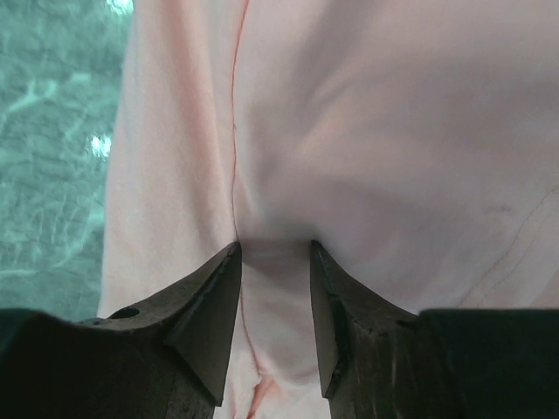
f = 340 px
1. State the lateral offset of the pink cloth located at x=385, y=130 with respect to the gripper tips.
right: 4.2cm
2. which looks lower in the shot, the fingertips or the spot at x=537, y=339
the spot at x=537, y=339
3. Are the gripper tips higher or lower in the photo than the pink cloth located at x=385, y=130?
lower
